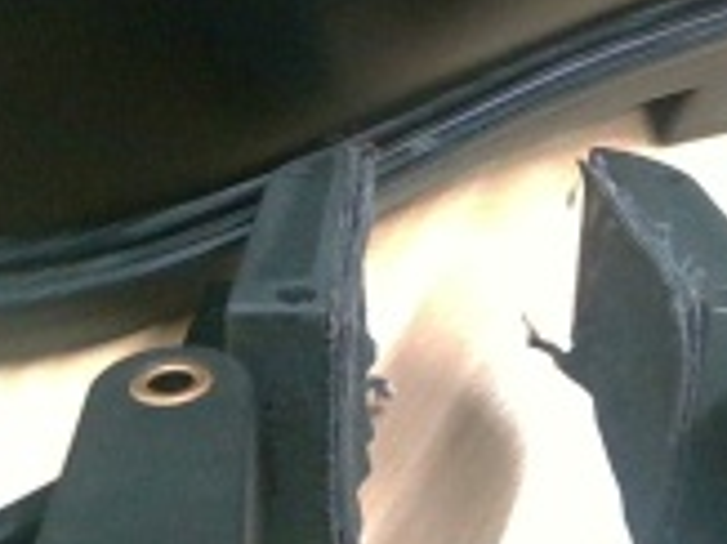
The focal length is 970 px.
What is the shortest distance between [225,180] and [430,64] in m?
0.030

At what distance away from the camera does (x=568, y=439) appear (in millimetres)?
132

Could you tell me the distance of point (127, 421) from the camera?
6.8 centimetres

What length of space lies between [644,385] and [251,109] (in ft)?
0.183

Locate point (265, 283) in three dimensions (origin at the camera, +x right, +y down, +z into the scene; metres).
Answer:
(-0.008, 0.001, 0.078)

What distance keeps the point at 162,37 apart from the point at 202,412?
51 millimetres

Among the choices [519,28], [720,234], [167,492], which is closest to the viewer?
[167,492]

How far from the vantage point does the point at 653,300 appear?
0.081 m

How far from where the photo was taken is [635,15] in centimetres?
12.8

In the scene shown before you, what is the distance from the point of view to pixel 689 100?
14.5 centimetres

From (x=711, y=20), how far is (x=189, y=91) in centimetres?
7.1

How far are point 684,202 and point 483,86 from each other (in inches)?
1.73

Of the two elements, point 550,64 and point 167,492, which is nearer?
point 167,492

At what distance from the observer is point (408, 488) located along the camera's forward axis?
0.127m

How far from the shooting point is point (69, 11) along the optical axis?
0.098 m

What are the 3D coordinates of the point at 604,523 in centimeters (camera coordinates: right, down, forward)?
(3.1, 3.2, 12.7)

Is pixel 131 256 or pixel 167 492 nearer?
pixel 167 492

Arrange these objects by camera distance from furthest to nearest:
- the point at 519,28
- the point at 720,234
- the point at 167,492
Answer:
1. the point at 519,28
2. the point at 720,234
3. the point at 167,492

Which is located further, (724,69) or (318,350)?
(724,69)

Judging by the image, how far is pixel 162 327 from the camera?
0.120m

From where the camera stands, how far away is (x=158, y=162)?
11.9 cm

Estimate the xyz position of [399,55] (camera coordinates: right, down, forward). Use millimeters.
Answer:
(4, -27, 117)
